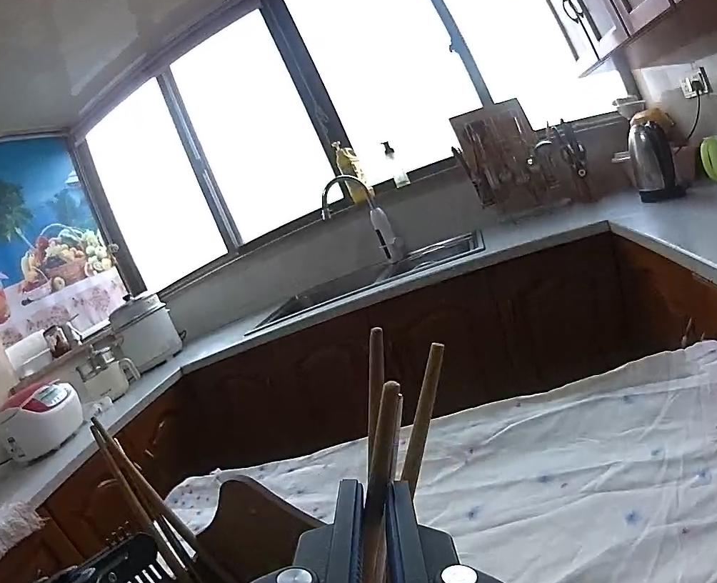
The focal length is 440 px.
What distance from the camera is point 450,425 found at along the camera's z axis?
459mm

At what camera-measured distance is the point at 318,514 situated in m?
0.417

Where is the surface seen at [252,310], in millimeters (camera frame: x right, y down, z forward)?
(-487, 78, 1992)

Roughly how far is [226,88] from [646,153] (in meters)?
1.766

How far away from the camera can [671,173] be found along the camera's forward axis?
93.8 centimetres

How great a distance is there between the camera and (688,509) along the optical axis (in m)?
0.224

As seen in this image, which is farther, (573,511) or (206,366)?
(206,366)

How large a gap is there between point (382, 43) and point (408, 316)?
1257 millimetres

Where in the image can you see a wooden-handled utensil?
(384, 446)

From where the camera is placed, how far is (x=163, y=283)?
222.6cm

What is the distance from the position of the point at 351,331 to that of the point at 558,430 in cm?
89.4

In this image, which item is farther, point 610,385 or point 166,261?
point 166,261

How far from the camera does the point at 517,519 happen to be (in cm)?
30.4

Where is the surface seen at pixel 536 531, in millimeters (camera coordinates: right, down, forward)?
(139, 180, 282)

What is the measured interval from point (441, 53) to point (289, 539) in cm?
190.4

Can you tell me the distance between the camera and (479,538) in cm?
30.3

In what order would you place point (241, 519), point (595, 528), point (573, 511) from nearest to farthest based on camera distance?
point (241, 519)
point (595, 528)
point (573, 511)

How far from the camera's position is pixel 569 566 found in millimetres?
235
